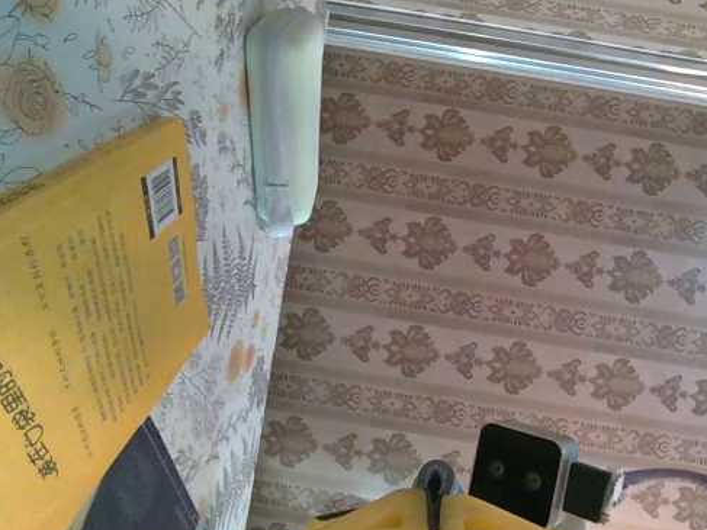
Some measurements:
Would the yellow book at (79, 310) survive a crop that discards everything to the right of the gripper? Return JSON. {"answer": "yes"}
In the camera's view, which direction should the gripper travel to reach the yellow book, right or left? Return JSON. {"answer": "left"}
